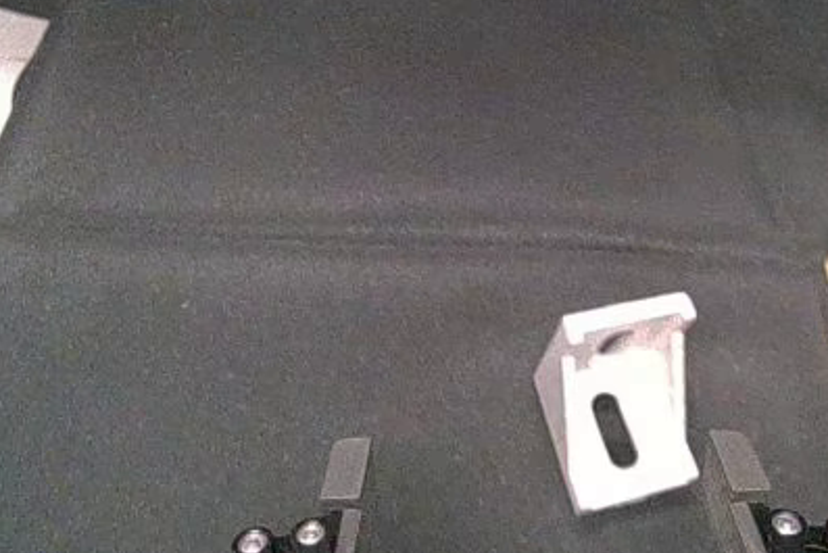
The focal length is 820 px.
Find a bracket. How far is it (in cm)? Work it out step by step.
Position in the image: (624, 403)
Edge pixels: (546, 420), (685, 392)
Size in pixels = √((685 − 546)² + (420 − 392)²) = 142 px
True size ≈ 3.9 cm
Distance from the camera = focal length × true size ÷ size in pixels = 820 × 3.9 ÷ 142 = 22.5 cm
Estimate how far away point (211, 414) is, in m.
0.216
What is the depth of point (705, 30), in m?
0.332
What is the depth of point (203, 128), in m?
0.266
